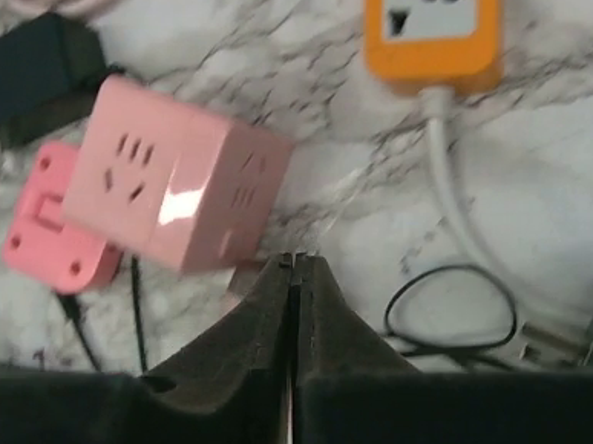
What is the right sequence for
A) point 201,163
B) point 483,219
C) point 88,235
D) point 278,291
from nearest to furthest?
point 278,291, point 201,163, point 483,219, point 88,235

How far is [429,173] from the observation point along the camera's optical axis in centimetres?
24.2

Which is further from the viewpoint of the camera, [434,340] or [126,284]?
[126,284]

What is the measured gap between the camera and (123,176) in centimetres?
22.5

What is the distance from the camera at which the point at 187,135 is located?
215mm

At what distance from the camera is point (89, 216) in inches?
9.04

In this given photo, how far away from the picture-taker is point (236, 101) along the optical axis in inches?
10.82

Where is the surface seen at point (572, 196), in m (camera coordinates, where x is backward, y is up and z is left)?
(-0.222, 0.010, -0.104)

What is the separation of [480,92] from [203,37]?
5.19 inches

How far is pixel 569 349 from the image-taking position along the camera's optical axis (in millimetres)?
211

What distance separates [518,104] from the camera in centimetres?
22.9

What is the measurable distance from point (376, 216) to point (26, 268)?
0.171 meters

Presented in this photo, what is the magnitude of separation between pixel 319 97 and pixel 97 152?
0.311ft

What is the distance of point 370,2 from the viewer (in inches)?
8.70

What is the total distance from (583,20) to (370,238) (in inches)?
4.69

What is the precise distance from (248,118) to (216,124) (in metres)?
0.062

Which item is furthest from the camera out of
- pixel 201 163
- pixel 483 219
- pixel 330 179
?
pixel 330 179

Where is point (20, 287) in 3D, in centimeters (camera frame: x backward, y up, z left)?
(-32.0, -3.4, 14.3)

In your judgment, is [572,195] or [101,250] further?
[101,250]

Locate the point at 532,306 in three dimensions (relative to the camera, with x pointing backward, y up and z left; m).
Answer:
(-0.226, -0.032, -0.090)

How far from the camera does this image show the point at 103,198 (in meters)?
0.228

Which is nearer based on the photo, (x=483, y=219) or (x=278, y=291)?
(x=278, y=291)
